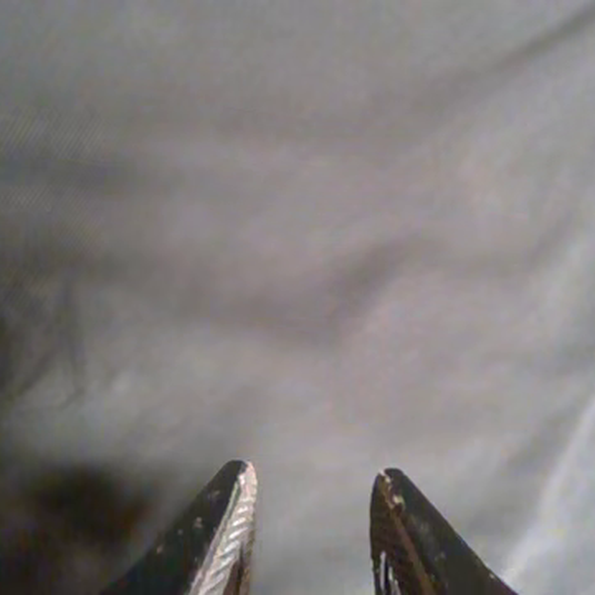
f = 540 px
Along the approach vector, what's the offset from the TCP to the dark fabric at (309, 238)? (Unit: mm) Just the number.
90
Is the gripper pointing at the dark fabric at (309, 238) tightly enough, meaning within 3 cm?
yes
